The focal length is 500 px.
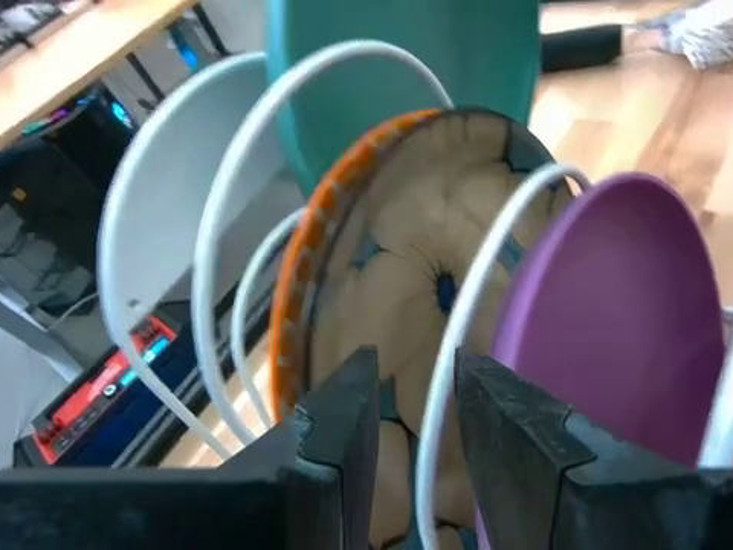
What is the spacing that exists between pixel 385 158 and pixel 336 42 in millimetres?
66

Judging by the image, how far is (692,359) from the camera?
9.81 inches

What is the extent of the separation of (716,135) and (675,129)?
0.102ft

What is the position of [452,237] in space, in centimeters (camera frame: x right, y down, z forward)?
(4.1, -1.8, 23.4)

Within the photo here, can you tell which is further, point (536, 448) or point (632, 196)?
point (632, 196)

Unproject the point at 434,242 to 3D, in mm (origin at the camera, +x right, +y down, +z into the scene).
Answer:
(31, -15, 225)

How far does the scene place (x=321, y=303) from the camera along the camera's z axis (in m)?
0.172

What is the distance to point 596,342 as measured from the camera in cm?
21.1

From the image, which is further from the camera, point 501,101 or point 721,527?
point 501,101

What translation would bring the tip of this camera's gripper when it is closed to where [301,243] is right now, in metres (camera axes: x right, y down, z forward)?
(-0.034, -0.031, 0.064)

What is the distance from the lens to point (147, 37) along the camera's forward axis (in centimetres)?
152.9

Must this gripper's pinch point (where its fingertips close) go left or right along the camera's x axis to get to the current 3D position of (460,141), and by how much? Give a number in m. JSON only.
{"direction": "right", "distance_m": 0.032}

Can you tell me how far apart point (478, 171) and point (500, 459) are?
0.184 m

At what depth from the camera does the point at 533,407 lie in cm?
7.5

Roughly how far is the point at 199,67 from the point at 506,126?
6.700ft

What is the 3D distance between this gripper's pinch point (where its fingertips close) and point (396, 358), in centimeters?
10.5

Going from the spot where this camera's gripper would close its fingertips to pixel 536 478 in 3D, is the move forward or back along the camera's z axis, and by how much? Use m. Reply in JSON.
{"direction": "back", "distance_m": 0.046}

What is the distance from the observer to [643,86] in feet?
1.517

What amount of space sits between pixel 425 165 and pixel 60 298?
218.2cm

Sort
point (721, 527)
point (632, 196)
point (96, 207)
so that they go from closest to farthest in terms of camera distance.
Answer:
1. point (721, 527)
2. point (632, 196)
3. point (96, 207)

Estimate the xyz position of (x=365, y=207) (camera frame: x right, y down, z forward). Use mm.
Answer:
(0, -26, 188)

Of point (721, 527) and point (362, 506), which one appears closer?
point (721, 527)

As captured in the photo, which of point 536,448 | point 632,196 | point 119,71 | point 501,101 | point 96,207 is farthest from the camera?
point 119,71

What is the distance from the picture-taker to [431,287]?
0.749 feet

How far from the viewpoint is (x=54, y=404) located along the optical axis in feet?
3.738

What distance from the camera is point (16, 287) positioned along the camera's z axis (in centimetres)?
192.4

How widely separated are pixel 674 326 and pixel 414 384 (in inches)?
5.45
